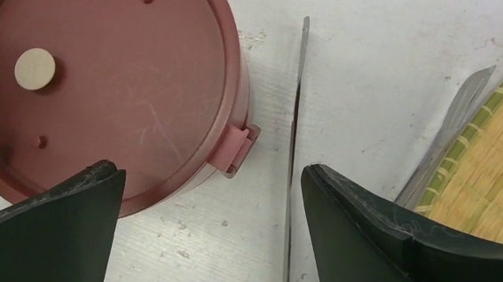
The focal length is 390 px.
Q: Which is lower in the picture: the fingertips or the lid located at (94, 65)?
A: In the picture, the fingertips appear lower than the lid located at (94, 65).
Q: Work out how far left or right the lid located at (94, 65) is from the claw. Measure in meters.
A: 0.057 meters left, approximately.
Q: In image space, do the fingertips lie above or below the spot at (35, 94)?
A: The fingertips appear below the spot at (35, 94) in the picture.
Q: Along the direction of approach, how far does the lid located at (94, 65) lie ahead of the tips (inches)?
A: Approx. 2.4 inches.
